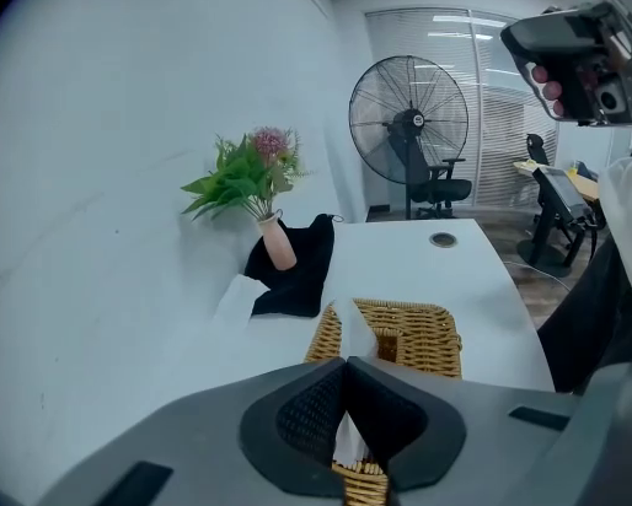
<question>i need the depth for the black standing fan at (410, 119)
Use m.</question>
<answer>0.880</answer>
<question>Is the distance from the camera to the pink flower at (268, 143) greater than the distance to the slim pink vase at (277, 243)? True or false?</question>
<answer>False.</answer>
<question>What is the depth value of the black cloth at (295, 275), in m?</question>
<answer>0.402</answer>
